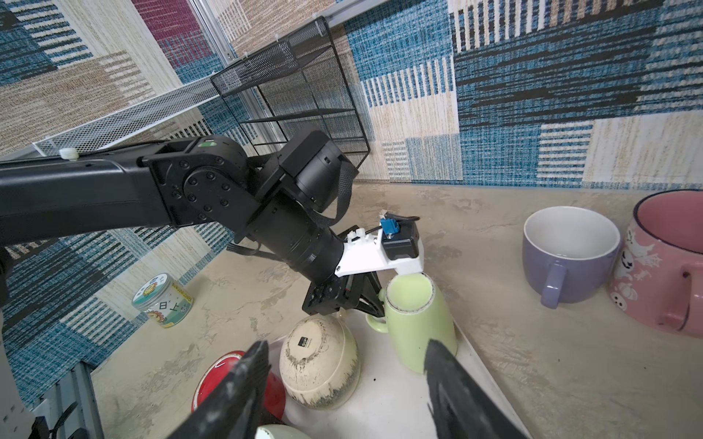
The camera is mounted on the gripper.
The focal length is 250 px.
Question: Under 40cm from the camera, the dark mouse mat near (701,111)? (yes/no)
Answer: Not in this picture

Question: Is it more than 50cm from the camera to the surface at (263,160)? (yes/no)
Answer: No

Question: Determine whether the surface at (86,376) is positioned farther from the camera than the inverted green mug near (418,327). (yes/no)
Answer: Yes

